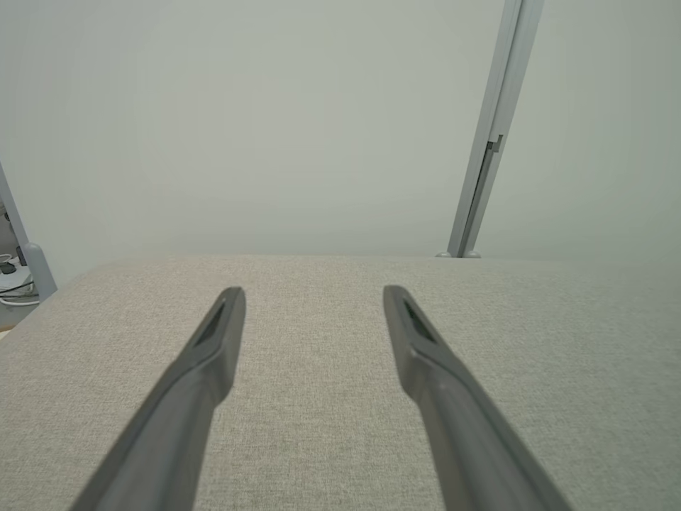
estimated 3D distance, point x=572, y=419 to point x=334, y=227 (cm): 58.5
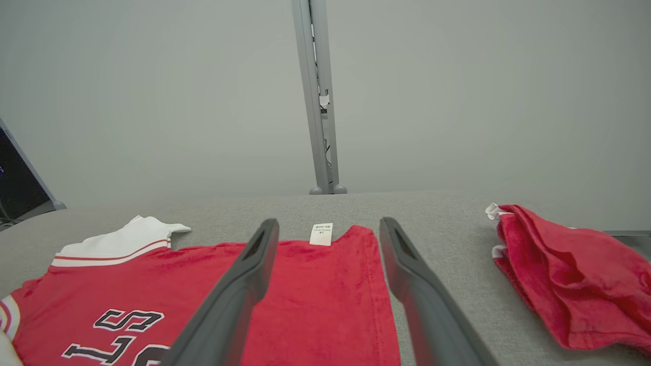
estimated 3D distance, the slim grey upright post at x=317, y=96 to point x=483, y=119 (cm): 41.2
